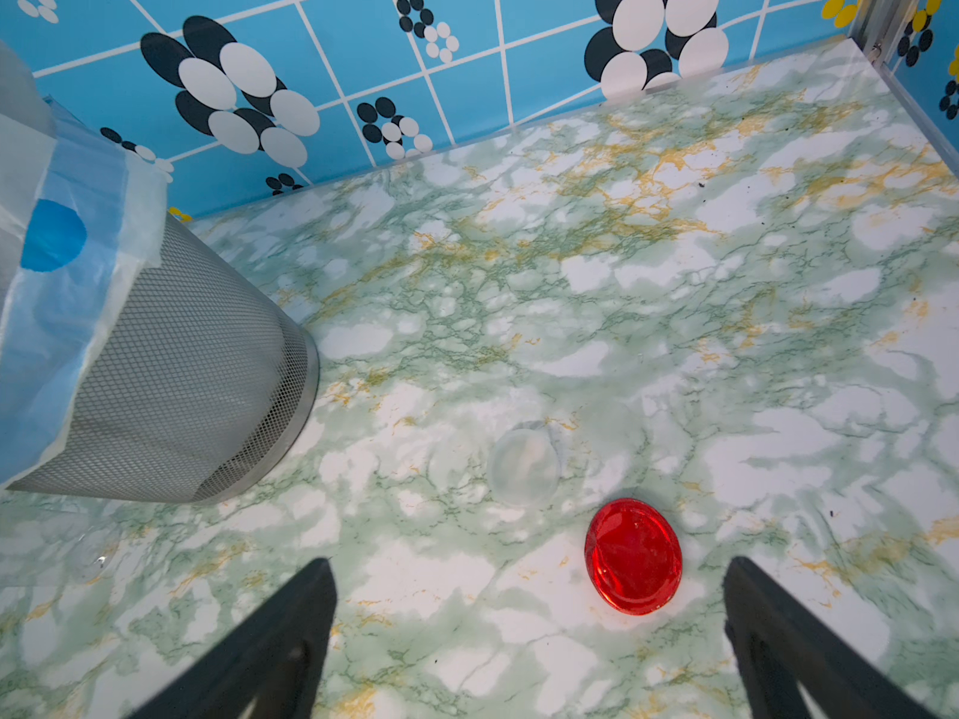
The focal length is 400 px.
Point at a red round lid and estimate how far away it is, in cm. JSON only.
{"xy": [633, 555], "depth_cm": 26.3}
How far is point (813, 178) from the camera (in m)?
0.375
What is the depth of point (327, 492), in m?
0.342
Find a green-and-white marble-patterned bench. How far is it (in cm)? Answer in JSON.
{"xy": [793, 311], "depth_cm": 32.2}
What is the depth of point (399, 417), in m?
0.358
